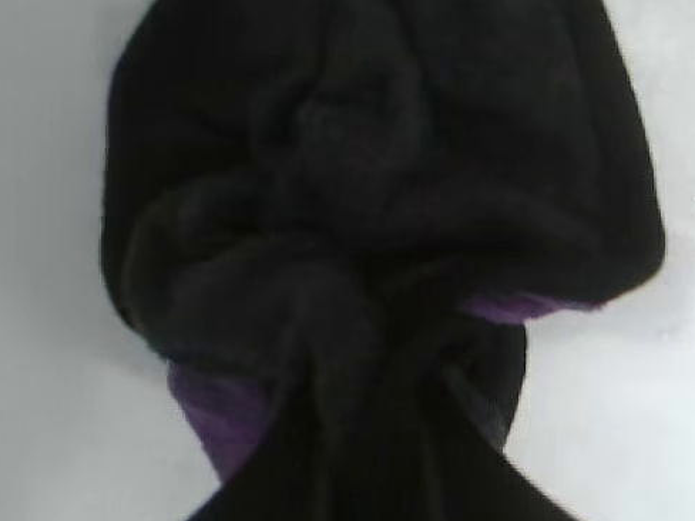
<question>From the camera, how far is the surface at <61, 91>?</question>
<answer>152 millimeters.</answer>
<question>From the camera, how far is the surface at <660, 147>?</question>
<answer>134 millimeters.</answer>
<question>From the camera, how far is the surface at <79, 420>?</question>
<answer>180 millimeters.</answer>
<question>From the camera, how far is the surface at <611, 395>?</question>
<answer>155 millimeters.</answer>
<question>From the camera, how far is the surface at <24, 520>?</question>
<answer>193 millimeters.</answer>
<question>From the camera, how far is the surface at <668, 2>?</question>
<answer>125 millimeters.</answer>
